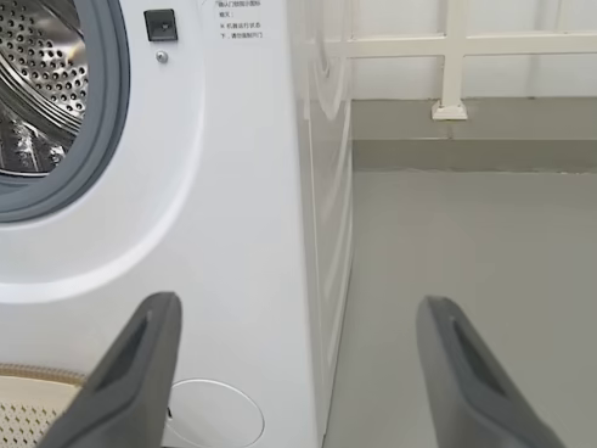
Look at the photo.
1. If I'm looking through this camera, how far away is the white railing seen at 596,43, in millimeters?
1109
2. I want the one farther from the camera, the spot at pixel 322,408 or the spot at pixel 506,42.
spot at pixel 506,42
3. At what distance from the camera does the spot at pixel 410,57 appear, in millimeters?
1228
4. If you stretched a string from the spot at pixel 410,57 straight to the white railing seen at 596,43, how long would it be, in millimeters?
339
5. Now find how far the spot at pixel 570,213 is from the spot at pixel 506,42. In millimeters, please.
343
6. Of the two, the spot at pixel 570,213 and the spot at pixel 186,143, which is closest to the camera?
spot at pixel 186,143
